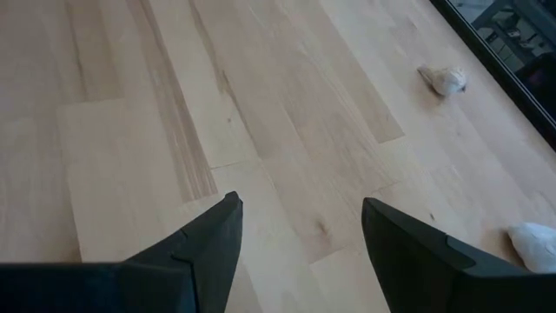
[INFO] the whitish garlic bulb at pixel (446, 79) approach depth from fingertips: 11.7 inches
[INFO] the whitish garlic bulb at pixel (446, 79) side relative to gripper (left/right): Right
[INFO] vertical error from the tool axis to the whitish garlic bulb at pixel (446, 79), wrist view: Up: 0.8 inches
